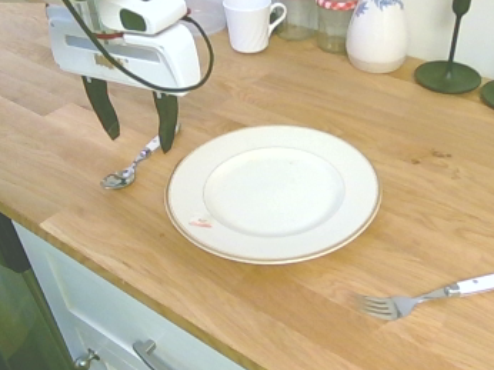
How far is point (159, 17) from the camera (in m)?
0.590
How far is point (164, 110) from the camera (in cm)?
67.9
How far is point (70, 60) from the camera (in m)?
0.691
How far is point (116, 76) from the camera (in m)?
0.671
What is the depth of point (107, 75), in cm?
67.6
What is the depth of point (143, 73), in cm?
64.9
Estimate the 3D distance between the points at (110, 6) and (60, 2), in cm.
7.7
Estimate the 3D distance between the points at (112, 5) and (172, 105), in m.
0.141
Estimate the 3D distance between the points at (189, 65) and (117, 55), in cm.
9.0
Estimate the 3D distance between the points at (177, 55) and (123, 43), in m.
0.075
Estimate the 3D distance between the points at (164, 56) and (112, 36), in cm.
6.8
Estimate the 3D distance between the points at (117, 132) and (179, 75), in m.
0.182
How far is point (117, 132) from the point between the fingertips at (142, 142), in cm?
4.0
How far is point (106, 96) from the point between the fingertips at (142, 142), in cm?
7.4
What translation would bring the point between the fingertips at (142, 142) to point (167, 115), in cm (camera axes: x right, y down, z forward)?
4.8, -2.9, -5.9
